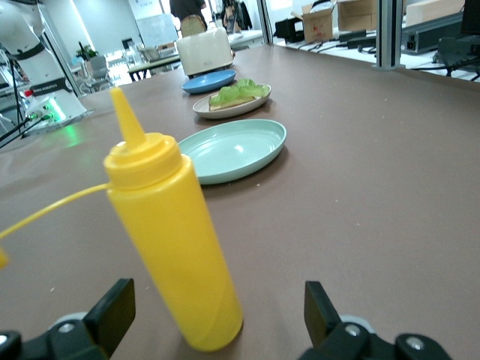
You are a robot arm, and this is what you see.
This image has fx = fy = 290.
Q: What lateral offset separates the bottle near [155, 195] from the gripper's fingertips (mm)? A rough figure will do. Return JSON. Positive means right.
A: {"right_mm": -31}
